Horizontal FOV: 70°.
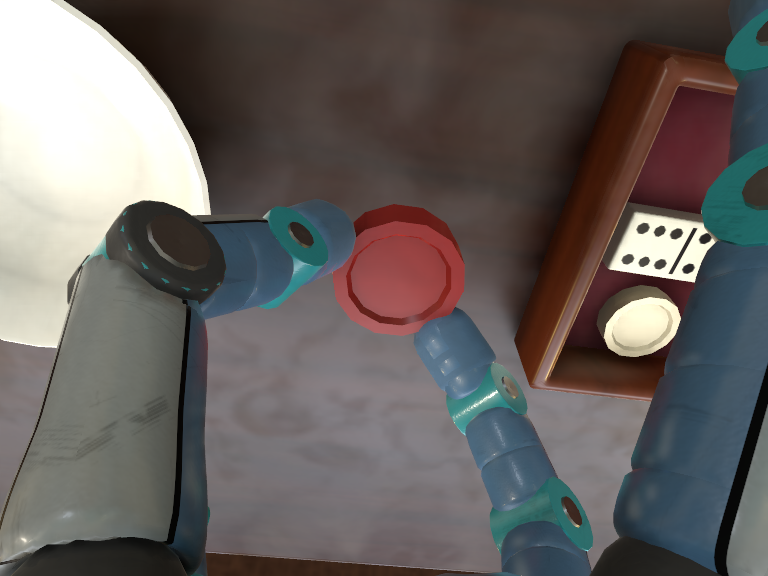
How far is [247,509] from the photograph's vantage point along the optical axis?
0.30 meters

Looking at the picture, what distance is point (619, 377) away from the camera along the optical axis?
0.723 feet

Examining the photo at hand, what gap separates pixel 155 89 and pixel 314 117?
5.7 centimetres

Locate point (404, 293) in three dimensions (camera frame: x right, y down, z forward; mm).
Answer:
(5, 1, 126)

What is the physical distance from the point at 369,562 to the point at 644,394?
20.5cm

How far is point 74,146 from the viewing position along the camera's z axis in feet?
0.60

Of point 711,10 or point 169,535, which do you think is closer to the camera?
point 169,535

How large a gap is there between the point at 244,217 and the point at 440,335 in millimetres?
56

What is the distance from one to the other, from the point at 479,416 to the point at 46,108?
166mm

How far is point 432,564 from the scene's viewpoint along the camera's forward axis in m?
0.34

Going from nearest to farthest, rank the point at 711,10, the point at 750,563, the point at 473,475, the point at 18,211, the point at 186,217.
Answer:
the point at 750,563 < the point at 186,217 < the point at 711,10 < the point at 18,211 < the point at 473,475

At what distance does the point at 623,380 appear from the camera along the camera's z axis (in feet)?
0.72

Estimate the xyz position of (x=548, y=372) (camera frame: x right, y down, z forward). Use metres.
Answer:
(0.063, 0.032, 0.209)

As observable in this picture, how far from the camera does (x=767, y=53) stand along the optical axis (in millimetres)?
68

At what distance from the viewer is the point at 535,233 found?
0.21 m

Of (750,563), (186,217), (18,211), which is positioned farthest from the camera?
(18,211)

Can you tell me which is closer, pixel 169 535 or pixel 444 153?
pixel 169 535

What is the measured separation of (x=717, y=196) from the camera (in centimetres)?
6.0

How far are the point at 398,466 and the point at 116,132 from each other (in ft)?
0.67

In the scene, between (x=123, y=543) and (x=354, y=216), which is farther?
(x=354, y=216)

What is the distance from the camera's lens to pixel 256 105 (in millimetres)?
183

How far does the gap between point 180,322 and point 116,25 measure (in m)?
0.15

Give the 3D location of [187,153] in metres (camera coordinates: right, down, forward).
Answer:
(-0.054, -0.037, 0.150)
